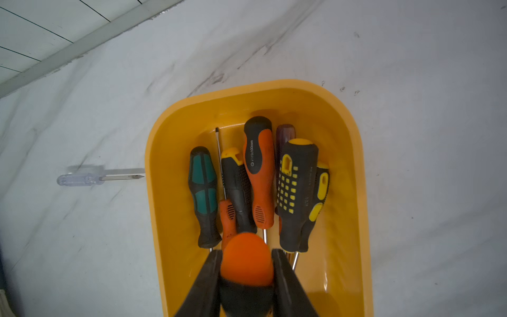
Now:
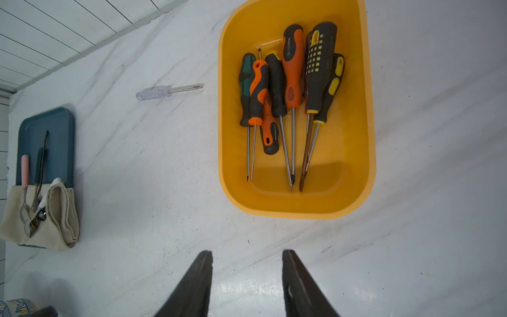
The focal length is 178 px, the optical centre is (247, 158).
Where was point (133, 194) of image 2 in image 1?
[80, 298]
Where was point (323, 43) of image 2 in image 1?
[299, 178]
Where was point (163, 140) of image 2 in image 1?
[105, 237]
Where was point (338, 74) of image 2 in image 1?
[321, 197]
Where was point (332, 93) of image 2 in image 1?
[313, 219]
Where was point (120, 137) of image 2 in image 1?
[50, 226]
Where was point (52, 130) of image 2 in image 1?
out of view
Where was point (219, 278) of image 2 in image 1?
out of view
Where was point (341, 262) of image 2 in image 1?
out of view
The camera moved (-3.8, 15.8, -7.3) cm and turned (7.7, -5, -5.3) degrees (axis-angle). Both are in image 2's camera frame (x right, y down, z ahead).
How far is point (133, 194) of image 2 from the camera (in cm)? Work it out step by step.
Match in image 1: (80, 298)
Lens distortion: small, but non-square pixels can throw off triangulation
Depth by eye ~ 35.1 cm
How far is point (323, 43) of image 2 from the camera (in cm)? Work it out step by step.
Match in image 1: (299, 178)
Lens distortion: small, but non-square pixels can throw off triangulation
Depth by eye ~ 20.3 cm
